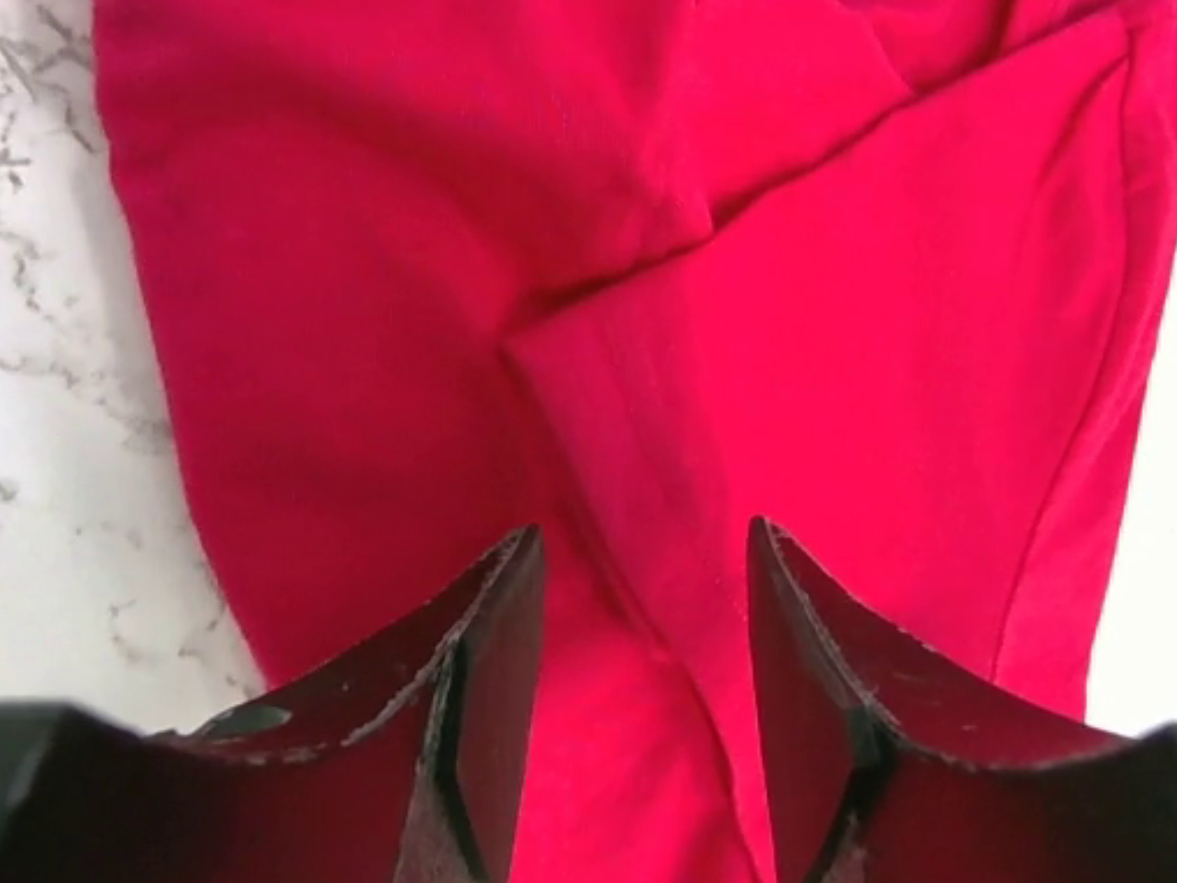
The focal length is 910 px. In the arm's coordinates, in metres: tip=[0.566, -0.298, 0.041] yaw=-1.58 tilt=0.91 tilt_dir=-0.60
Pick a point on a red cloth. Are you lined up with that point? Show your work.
Red cloth: at (552, 207)
Spot straight below the gripper: (627, 538)
Gap right in the image ~ -0.015 m
Gap up in the image ~ 0.054 m
Image right, in the arm's axes = (cos(yaw), sin(yaw)) = (cos(-1.58), sin(-1.58)) = (-0.009, -1.000)
Image up, in the arm's axes = (-sin(yaw), cos(yaw)) = (1.000, -0.009)
Move = gap right * image right + gap up * image up = -0.015 * (-0.009, -1.000) + 0.054 * (1.000, -0.009) = (0.054, 0.015) m
New position = tip + move = (0.566, -0.298) + (0.054, 0.015) = (0.620, -0.283) m
Length of the move = sqrt(0.054**2 + 0.015**2) = 0.056 m
Lined up (within 0.02 m)? 0.056 >= 0.02, so no
